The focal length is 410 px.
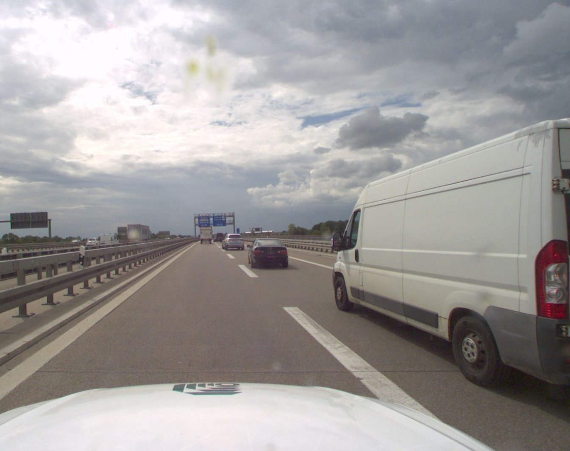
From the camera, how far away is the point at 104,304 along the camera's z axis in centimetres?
848

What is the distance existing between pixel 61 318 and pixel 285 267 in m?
12.4

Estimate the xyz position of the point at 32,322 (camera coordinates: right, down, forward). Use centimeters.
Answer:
(-426, 163, 625)

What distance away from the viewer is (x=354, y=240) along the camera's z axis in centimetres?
758

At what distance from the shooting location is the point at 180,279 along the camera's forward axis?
13.9 metres

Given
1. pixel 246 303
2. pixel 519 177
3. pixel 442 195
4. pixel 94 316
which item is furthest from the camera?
pixel 246 303

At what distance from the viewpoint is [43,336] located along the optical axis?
219 inches

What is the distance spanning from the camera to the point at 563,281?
3516mm

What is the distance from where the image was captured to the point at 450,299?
16.0 feet

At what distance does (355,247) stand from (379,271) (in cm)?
99

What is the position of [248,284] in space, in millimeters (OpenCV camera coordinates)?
(-1159, 1752, 12393)

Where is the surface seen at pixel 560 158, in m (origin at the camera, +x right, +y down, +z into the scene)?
(2.03, -0.50, 3.61)

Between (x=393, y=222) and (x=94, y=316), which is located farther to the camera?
(x=94, y=316)

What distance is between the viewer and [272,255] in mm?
17410

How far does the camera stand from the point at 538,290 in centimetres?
374

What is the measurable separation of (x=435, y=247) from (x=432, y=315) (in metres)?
0.79

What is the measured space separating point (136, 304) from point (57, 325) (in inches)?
97.8

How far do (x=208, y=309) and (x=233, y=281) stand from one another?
4.92 m

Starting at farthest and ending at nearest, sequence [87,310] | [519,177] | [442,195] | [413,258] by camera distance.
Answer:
[87,310] > [413,258] > [442,195] > [519,177]

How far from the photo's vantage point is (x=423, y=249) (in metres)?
5.42

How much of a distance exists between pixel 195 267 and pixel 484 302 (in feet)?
52.0

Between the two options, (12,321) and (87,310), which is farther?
(87,310)
